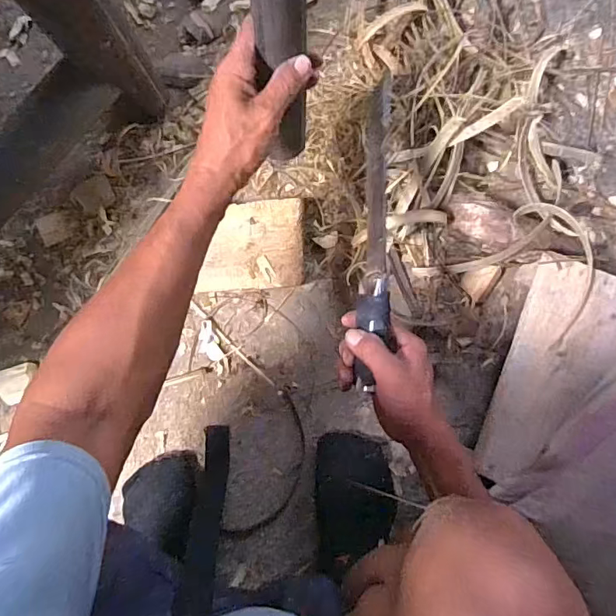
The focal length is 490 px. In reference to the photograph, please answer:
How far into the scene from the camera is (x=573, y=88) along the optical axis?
0.68 m

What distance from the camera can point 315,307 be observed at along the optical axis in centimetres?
66.5

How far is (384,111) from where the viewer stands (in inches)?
20.32

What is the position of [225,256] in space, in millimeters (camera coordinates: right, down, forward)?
(-106, -66, 625)

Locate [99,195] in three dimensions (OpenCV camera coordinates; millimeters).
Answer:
(-281, -151, 658)

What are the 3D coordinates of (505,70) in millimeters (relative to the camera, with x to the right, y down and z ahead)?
(262, -315, 649)

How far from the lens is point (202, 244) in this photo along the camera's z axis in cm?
41.6

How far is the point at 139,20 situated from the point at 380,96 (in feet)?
1.24

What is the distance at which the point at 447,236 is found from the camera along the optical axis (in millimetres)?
675

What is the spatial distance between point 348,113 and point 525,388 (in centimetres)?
40.9

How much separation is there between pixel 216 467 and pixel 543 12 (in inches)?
30.14

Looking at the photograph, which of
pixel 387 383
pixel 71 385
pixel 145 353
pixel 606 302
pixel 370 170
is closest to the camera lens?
pixel 71 385

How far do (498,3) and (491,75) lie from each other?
10.0 centimetres

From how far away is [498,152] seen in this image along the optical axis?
66.6 cm

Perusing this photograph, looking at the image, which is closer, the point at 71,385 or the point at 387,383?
the point at 71,385

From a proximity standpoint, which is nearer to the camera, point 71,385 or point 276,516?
point 71,385

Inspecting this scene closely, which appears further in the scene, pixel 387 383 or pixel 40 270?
pixel 40 270

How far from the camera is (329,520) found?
2.124 feet

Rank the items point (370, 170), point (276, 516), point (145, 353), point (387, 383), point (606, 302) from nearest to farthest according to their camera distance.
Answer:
point (145, 353) → point (387, 383) → point (370, 170) → point (606, 302) → point (276, 516)

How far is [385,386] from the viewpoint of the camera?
0.46 m

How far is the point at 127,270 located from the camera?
377 mm

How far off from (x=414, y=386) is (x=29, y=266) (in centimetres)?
53.0

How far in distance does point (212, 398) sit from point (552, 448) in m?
0.41
